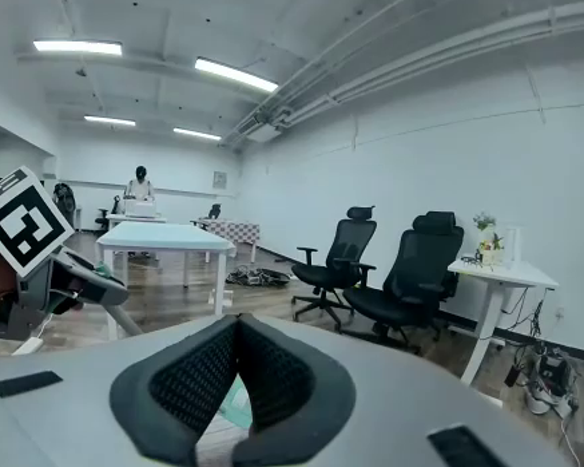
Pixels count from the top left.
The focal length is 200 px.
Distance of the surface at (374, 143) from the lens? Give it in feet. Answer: approximately 9.1 ft
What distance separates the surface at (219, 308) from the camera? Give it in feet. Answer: approximately 4.3 ft
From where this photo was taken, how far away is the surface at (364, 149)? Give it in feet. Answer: approximately 9.6 ft
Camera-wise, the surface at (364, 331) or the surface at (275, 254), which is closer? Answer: the surface at (364, 331)
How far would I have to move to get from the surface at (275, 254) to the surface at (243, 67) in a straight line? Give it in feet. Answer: approximately 12.7 ft
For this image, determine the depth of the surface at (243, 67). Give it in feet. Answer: approximately 9.2 ft
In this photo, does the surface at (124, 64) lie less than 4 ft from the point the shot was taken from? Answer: nope
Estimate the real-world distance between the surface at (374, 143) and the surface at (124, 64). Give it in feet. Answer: approximately 13.8 ft
